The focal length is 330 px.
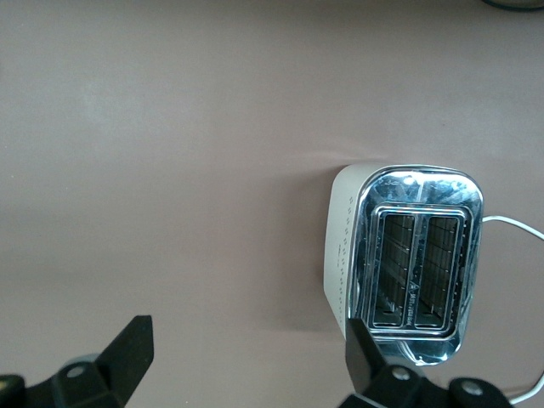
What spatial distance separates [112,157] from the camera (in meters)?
0.534

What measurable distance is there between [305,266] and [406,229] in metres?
0.223

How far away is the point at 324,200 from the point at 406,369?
1.496ft

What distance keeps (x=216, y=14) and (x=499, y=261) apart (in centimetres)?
63.4

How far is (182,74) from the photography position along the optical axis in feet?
1.702

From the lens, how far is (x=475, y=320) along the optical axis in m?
0.593

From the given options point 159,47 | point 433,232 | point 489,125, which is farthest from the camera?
point 489,125

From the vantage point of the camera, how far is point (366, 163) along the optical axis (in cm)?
52.5

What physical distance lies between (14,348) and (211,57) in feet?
1.993

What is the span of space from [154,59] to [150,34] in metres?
0.038

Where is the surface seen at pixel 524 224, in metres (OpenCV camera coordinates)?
(0.437, 0.034, 0.570)

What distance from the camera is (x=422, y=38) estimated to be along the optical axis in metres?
0.523

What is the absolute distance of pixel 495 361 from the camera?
60.7 centimetres

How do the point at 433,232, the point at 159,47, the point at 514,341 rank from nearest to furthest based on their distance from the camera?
1. the point at 433,232
2. the point at 159,47
3. the point at 514,341

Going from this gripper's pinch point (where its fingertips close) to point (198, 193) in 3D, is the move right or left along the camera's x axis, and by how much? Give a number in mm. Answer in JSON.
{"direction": "left", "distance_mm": 115}

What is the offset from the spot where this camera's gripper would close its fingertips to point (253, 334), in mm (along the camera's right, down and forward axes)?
(-26, 171, 422)

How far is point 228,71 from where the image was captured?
0.520 metres

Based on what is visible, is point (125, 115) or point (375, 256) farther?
point (125, 115)

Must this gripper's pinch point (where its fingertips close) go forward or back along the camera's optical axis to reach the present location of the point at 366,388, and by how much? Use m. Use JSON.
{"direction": "back", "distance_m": 0.061}

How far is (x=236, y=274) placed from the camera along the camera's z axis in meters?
0.569

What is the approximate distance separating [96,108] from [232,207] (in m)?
0.269

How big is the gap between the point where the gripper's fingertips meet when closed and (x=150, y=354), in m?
0.049

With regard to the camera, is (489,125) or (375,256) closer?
(375,256)

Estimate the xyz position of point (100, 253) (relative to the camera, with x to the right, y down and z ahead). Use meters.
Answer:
(-0.295, 0.082, 0.556)

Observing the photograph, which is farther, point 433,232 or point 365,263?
point 433,232

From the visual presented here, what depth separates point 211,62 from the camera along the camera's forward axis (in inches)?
20.38

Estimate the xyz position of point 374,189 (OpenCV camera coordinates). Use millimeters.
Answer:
(113, -18, 372)
